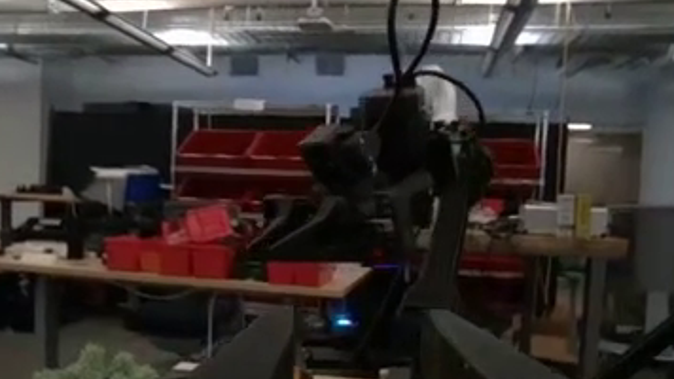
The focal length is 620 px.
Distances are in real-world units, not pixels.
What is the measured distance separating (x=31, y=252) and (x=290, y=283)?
60.07 inches

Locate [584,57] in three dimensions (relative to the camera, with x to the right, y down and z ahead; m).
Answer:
(1.879, -0.996, 4.822)

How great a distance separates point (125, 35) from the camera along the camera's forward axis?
4.849 metres

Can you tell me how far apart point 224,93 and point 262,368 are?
16.938 feet

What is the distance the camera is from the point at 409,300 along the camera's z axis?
728mm

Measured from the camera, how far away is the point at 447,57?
196.53 inches

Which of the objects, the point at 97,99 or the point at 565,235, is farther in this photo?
the point at 97,99

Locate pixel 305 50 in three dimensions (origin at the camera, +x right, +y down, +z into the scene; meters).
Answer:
(-0.257, -1.109, 5.010)

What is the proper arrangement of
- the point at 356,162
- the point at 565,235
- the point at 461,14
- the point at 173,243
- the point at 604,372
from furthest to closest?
the point at 461,14 → the point at 173,243 → the point at 565,235 → the point at 604,372 → the point at 356,162

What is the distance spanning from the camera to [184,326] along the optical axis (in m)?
3.417

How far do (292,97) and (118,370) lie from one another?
15.260 ft

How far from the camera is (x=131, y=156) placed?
4.824 metres

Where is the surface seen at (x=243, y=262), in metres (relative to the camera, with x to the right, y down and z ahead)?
(-0.391, 0.304, 2.520)

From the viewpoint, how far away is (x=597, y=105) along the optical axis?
15.727 ft

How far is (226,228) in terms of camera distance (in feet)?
8.548

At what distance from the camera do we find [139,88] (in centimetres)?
511.0

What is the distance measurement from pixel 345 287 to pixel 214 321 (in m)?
1.282

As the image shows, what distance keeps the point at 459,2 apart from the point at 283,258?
413.8 centimetres

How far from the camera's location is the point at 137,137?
4.841m

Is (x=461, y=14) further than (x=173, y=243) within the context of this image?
Yes

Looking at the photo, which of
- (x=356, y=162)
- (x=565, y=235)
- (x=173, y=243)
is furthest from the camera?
(x=173, y=243)

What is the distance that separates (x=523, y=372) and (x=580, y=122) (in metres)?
5.076

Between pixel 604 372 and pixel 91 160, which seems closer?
pixel 604 372
